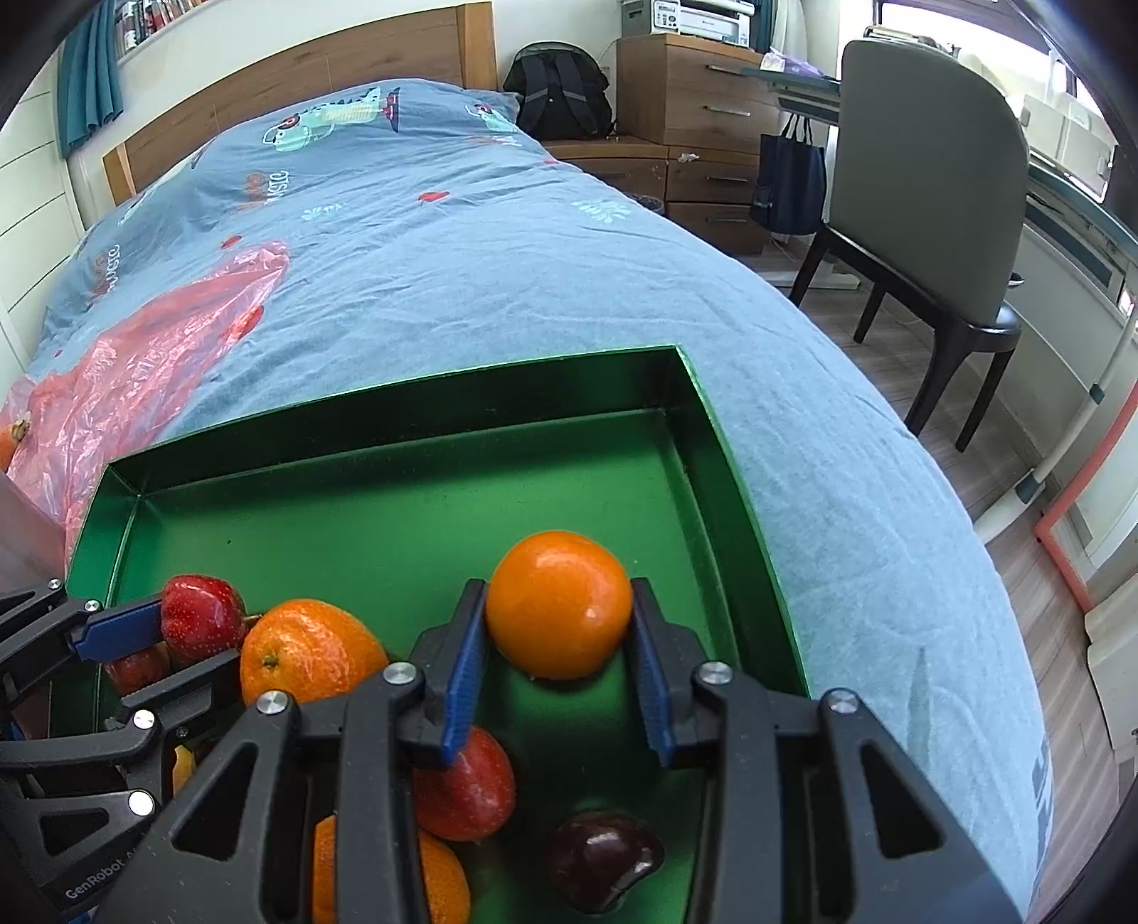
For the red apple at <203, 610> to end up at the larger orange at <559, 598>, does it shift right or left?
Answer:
right
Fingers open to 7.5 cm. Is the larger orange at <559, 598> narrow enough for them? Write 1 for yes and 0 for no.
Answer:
1
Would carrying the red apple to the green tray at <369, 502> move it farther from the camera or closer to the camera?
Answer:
farther
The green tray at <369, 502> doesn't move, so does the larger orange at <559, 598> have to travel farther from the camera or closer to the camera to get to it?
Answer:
farther
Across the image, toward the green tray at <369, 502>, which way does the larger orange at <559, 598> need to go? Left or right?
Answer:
left
